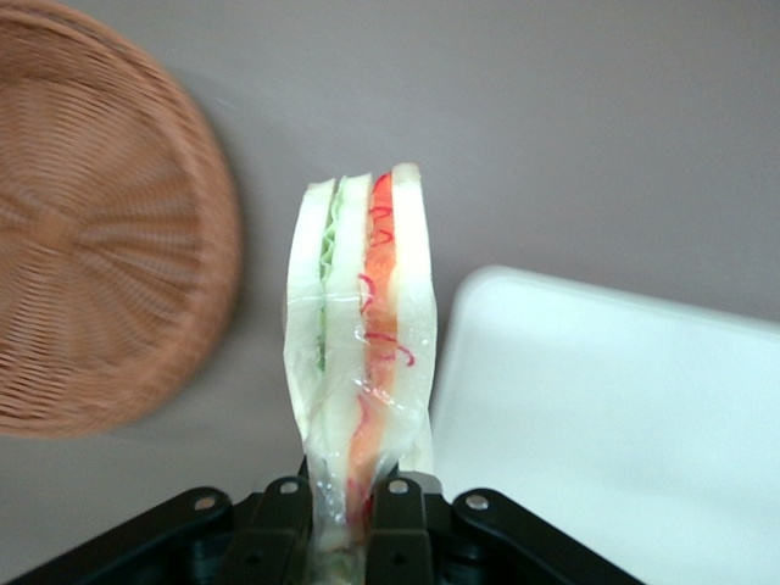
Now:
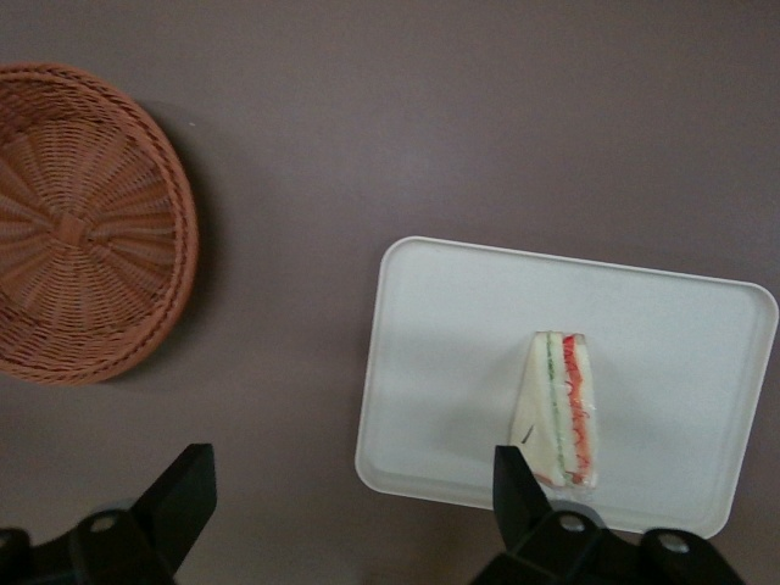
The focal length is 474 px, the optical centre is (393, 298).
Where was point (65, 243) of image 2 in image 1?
[42, 245]
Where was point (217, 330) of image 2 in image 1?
[241, 367]
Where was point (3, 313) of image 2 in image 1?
out of view
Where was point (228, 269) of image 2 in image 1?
[261, 293]
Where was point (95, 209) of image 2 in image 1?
[89, 204]
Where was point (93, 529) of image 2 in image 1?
on the gripper
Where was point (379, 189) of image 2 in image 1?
[461, 207]
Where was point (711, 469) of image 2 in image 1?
out of view
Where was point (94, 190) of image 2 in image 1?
[88, 179]
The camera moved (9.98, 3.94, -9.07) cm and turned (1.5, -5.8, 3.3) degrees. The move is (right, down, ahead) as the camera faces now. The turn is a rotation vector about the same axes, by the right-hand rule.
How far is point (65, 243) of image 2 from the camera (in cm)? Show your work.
Match in image 1: (42, 245)
Lens distortion: small
Without the rotation = (42, 245) rotated by (-1.5, 5.8, -3.3) degrees = (110, 278)
Parallax in x = 110 − 65 = 45 px
Pixels from centre = 110 − 393 = -283 px
Depth = (focal length × move right − pixels from centre × move ahead) ÷ parallax = (474 × 9.98 − (-283) × (-9.07)) ÷ 45 = (4730.52 − 2566.81) ÷ 45 = 2163.71 ÷ 45 = 48.1 cm
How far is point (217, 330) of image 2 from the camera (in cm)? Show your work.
Match in image 1: (241, 367)
Lens distortion: small
Without the rotation = (241, 367) rotated by (-1.5, 5.8, -3.3) degrees = (296, 385)
Parallax in x = 296 − 217 = 79 px
Pixels from centre = 296 − 393 = -97 px
Depth = (focal length × move right − pixels from centre × move ahead) ÷ parallax = (474 × 9.98 − (-97) × (-9.07)) ÷ 79 = (4730.52 − 879.79) ÷ 79 = 3850.73 ÷ 79 = 48.7 cm
